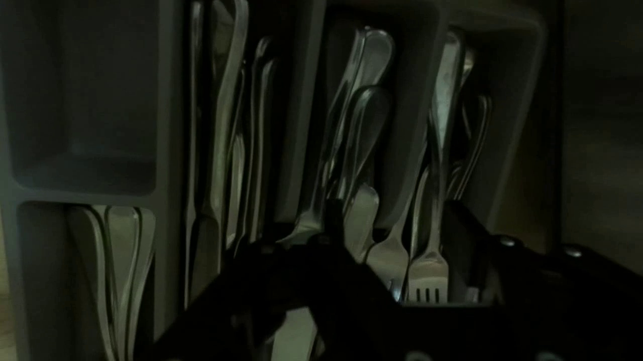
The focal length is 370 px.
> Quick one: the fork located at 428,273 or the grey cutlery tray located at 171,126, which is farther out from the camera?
The fork.
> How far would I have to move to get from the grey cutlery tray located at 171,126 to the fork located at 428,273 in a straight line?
Around 17.5 centimetres.
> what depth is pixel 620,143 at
Around 16.9 centimetres.
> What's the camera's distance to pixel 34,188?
Around 16.7 centimetres.
